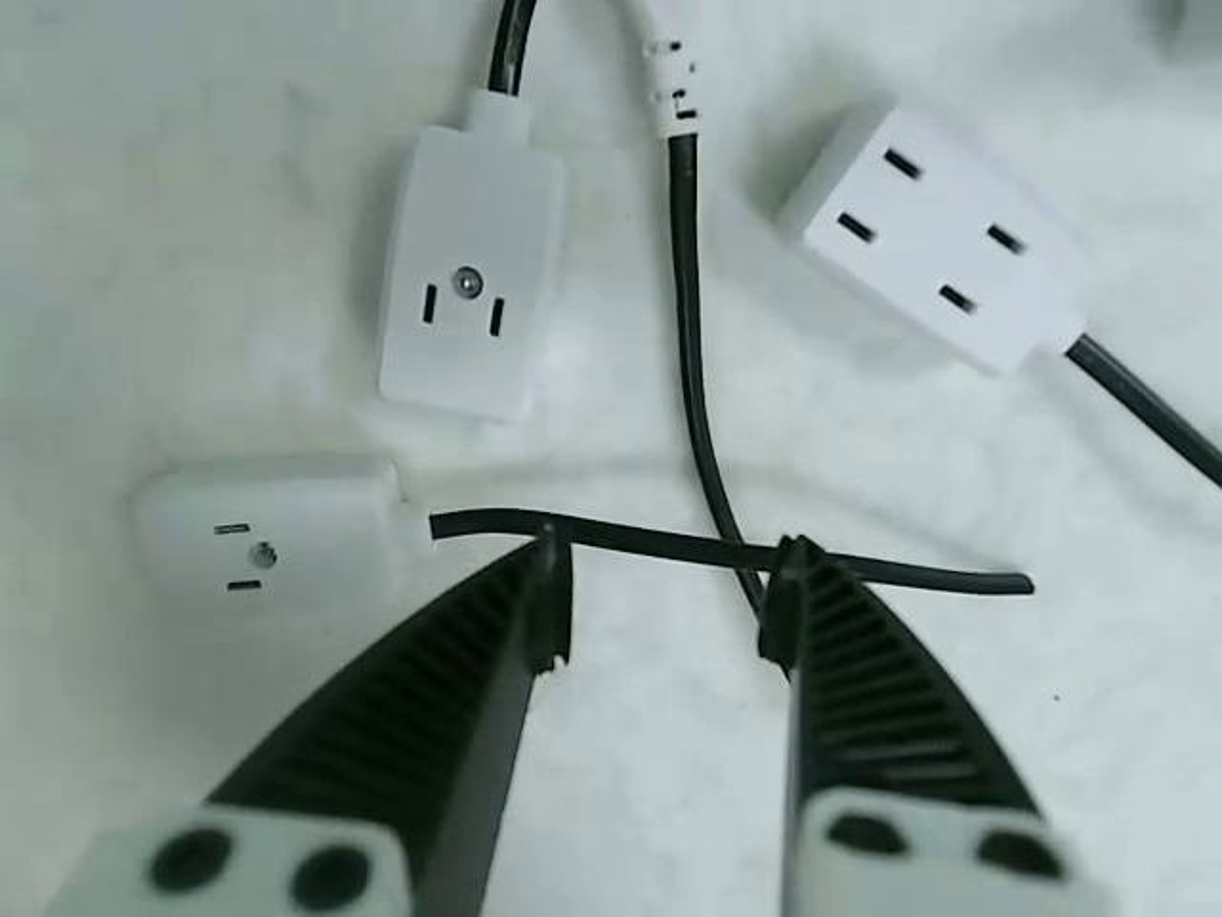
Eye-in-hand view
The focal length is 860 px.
Tell me how long the double socket seen at (946, 230) is, end to end. (in mm) No need to be exact. Digits only. 57
Range to the double socket seen at (946, 230)? (in mm) No need to be exact. Digits only. 146
Checking: how far is the single outlet socket seen at (468, 268) from my camera right now? (in mm) No need to be exact. Digits only. 152
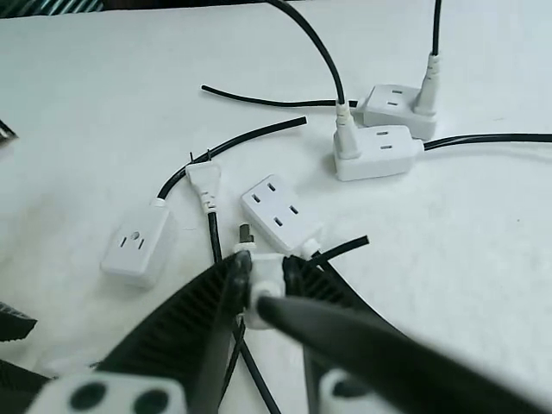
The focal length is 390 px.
Range to the white two-prong plug seen at (259, 278)? (in mm) No need to be exact. Digits only. 122
Checking: how far is the bare white outlet block seen at (279, 213) from my camera right now? (in mm) No need to be exact. Digits only. 235
